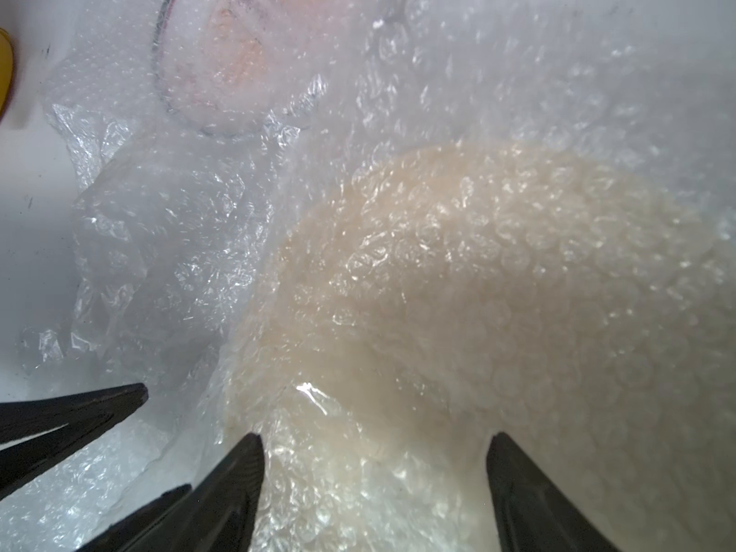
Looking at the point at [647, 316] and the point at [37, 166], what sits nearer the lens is the point at [647, 316].
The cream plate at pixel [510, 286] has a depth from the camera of 134 millimetres.
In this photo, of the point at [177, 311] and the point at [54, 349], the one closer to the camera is the point at [177, 311].
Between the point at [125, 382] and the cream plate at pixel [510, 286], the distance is 242 millimetres.
